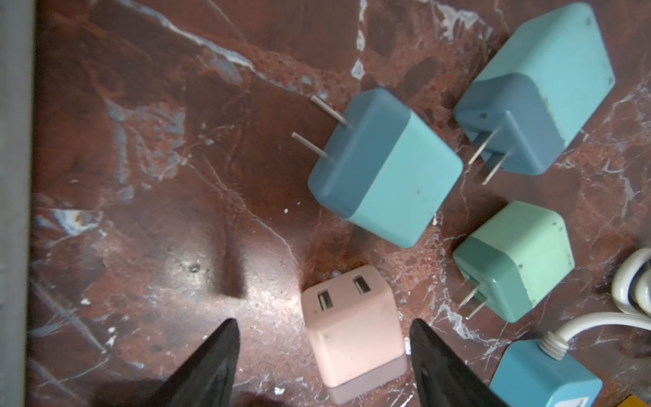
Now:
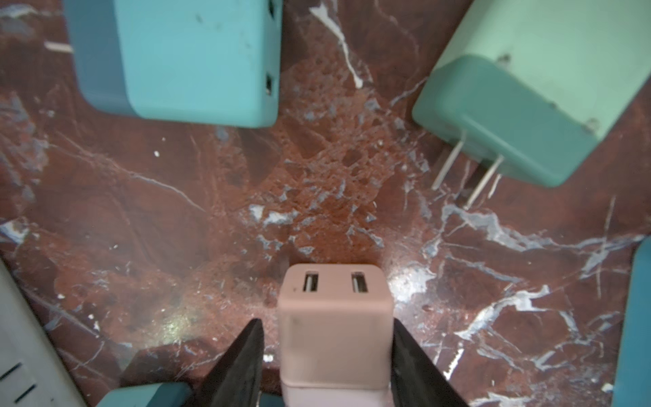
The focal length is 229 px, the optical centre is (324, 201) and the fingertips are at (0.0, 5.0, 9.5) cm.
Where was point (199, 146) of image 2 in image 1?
[322, 218]
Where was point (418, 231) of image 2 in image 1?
[423, 315]
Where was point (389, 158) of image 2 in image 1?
[429, 269]
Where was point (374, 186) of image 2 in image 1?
[414, 282]
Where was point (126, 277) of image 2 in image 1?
[186, 299]
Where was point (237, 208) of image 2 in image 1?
[324, 270]
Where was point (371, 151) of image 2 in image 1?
[422, 261]
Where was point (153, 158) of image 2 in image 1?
[281, 212]
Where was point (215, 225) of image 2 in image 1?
[300, 277]
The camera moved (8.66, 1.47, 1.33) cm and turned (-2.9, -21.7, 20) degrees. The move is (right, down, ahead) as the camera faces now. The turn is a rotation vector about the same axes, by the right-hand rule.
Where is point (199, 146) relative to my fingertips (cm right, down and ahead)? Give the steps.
In image 1: (322, 218)
Lens distortion: small
Without the rotation = (322, 218) rotated by (2.9, 21.7, -20) degrees = (415, 191)
Disparity in x = 415 - 199 = 216 px
Pixels from centre = 415 - 324 = 91 px
Depth = (focal length × move right - pixels from centre × move ahead) / disparity = (229 × 8.66 - 91 × 1.33) / 216 = (1983.14 - 121.03) / 216 = 1862.11 / 216 = 8.6 cm
Right of the camera = (x - centre x) × depth / focal length = (199 - 324) × 8.6 / 229 = -4.7 cm
Down from the camera = (y - centre y) × depth / focal length = (146 - 201) × 8.6 / 229 = -2.1 cm
Offset = (right, down, depth) - fingertips = (-4.7, -2.1, 8.6) - (0.0, 5.0, 9.5) = (-4.7, -7.1, -0.9) cm
Between the fingers? no
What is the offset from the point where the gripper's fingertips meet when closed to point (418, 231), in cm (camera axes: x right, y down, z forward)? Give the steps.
In image 1: (423, 315)
Lens distortion: small
Without the rotation = (423, 315) rotated by (2.9, 21.7, -20) degrees = (595, 266)
Disparity in x = 595 - 418 = 177 px
Pixels from centre = 595 - 324 = 271 px
Depth = (focal length × move right - pixels from centre × move ahead) / disparity = (229 × 8.66 - 271 × 1.33) / 177 = (1983.14 - 360.43) / 177 = 1622.71 / 177 = 9.2 cm
Right of the camera = (x - centre x) × depth / focal length = (418 - 324) × 9.2 / 229 = 3.8 cm
Down from the camera = (y - centre y) × depth / focal length = (231 - 201) × 9.2 / 229 = 1.2 cm
Offset = (right, down, depth) - fingertips = (3.8, 1.2, 9.2) - (0.0, 5.0, 9.5) = (3.8, -3.8, -0.3) cm
Between the fingers? no
